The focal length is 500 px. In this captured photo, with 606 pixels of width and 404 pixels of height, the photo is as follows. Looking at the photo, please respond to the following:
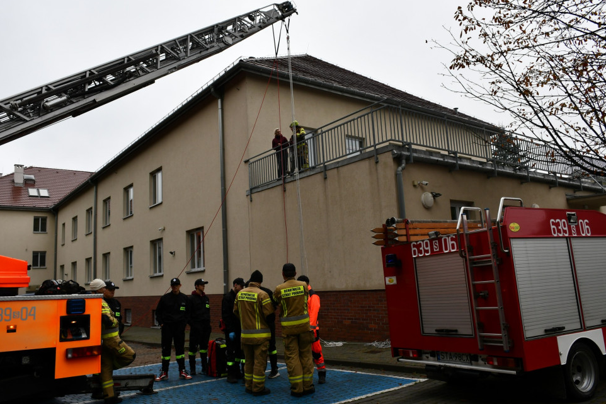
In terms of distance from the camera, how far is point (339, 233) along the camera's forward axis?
11.9 meters

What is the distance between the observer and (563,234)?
21.4ft

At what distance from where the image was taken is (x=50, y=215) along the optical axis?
39.0 m

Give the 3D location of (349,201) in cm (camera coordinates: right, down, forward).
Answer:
(108, -1, 1163)

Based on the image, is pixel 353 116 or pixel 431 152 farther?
pixel 353 116

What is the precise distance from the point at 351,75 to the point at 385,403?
55.7 ft

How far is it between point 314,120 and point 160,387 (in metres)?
10.3

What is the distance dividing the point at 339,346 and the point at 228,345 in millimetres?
3278

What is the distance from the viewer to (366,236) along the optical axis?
11.1 meters

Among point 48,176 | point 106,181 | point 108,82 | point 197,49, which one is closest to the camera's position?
point 108,82

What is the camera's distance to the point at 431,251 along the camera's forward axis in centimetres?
676

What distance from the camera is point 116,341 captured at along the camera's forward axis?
6835 millimetres

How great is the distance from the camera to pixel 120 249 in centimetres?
2375

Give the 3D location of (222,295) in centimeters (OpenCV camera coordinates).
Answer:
(-250, 290, 1537)

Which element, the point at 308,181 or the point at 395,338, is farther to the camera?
the point at 308,181

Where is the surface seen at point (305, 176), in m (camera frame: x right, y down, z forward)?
(0.07, -0.66, 12.98)

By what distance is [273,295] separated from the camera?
732 cm

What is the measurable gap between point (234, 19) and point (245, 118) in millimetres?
2942

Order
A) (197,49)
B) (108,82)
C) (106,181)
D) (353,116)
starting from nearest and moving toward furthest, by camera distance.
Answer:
(108,82)
(197,49)
(353,116)
(106,181)

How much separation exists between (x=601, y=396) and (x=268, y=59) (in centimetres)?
1469

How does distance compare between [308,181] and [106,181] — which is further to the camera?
[106,181]

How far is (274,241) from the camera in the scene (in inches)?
544

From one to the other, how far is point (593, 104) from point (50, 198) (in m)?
41.4
